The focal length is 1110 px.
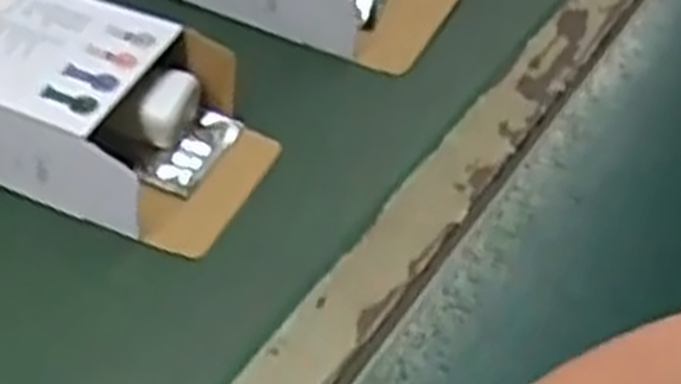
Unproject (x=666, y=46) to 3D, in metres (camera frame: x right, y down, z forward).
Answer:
(0.209, -0.093, 0.702)

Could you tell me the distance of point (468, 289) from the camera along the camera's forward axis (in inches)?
21.62

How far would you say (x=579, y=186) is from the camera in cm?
61.1

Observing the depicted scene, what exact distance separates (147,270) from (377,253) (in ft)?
0.409

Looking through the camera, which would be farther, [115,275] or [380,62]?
[380,62]

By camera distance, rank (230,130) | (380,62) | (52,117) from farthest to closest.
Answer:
1. (380,62)
2. (230,130)
3. (52,117)

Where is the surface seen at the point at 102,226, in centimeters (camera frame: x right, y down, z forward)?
(-12.2, 1.8, 57.5)

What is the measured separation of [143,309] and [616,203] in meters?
0.264

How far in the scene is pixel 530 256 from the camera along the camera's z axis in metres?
0.574

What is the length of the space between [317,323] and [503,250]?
109 mm

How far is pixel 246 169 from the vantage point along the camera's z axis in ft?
1.983

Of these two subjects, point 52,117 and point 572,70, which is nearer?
point 52,117

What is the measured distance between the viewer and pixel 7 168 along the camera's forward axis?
22.61 inches

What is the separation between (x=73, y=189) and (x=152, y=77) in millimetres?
80

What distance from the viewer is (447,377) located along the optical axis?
51.5cm

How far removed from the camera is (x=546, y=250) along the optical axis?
58.0 cm

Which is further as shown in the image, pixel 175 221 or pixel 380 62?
pixel 380 62

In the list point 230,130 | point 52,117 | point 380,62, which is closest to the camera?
point 52,117

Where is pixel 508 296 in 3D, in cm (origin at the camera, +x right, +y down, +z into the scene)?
(8.4, 5.2, 55.3)

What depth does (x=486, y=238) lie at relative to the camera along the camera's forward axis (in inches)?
22.62

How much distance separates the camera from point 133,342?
60.5cm

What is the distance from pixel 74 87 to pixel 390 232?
0.177m
